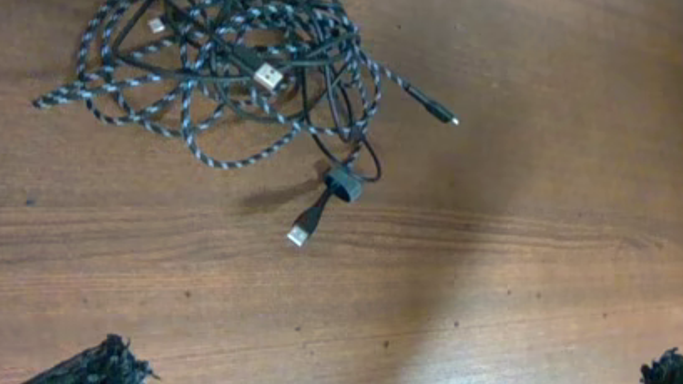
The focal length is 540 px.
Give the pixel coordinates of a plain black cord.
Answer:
[356,97]

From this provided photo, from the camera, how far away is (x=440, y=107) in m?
0.497

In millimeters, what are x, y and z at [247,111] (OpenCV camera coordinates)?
(-68, -60, 414)

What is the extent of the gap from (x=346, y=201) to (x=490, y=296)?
177mm

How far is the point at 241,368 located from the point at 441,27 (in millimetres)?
360

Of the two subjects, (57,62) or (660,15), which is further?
(660,15)

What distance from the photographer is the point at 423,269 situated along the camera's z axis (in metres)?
0.469

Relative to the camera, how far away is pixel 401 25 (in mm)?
502

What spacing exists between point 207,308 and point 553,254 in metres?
0.363

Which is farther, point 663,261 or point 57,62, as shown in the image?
point 663,261

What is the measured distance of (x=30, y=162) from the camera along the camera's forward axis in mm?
342

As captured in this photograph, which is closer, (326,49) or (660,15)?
(326,49)

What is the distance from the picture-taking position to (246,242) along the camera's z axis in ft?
1.304

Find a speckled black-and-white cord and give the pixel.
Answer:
(117,54)

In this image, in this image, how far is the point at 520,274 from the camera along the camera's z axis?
0.527 metres

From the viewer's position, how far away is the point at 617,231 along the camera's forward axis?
2.038 ft

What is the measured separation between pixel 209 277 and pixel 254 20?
0.612 ft

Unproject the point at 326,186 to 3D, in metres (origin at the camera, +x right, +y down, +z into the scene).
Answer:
(-0.011, -0.005, 0.435)

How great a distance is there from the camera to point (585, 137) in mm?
617
